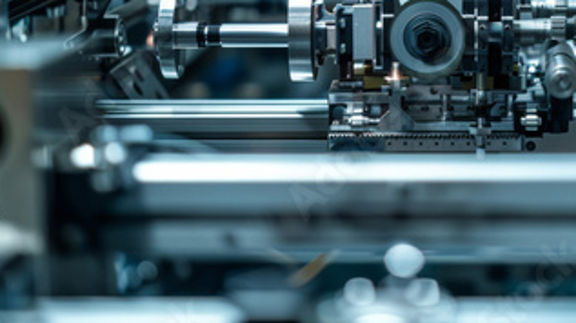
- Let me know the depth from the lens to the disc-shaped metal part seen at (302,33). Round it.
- 124 centimeters from the camera.
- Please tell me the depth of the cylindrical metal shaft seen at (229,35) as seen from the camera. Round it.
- The cylindrical metal shaft seen at (229,35) sits about 129 centimeters away.
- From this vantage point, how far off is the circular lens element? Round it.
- The depth is 121 centimeters.
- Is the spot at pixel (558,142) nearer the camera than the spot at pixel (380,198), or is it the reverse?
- The spot at pixel (380,198) sits closer.
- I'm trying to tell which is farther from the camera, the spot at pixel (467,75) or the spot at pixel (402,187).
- Probably the spot at pixel (467,75).
